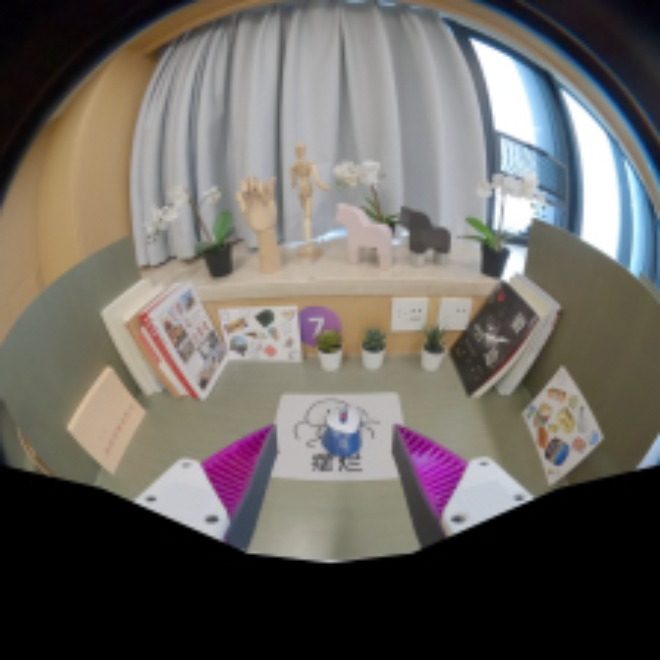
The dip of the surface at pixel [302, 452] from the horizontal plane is 0°.
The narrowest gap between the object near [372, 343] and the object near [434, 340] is 0.09 m.
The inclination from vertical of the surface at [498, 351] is 26°.
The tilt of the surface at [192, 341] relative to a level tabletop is 77°.
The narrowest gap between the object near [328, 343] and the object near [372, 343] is 0.05 m.
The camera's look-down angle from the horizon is 33°.
